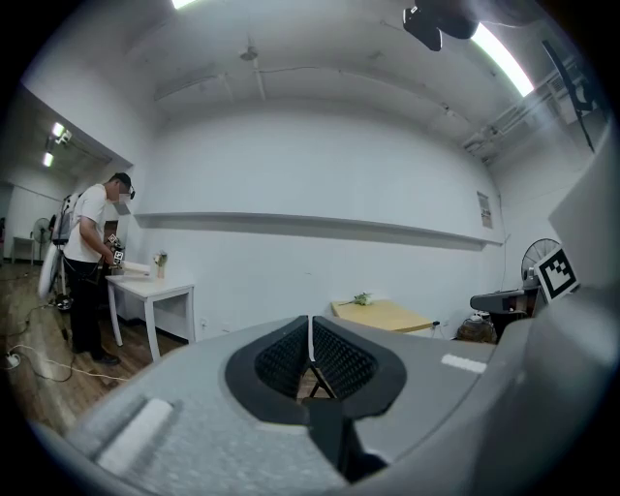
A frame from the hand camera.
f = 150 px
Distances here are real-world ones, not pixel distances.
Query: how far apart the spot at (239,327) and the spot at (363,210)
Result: 1.68 m.
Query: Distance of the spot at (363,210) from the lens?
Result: 1.30 m.
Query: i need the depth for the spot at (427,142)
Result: 1.48 m.
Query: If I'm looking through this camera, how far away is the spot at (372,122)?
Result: 1.45 m.
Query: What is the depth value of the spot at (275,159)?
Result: 1.32 m.
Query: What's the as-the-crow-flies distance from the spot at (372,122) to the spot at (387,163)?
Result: 0.66 m.
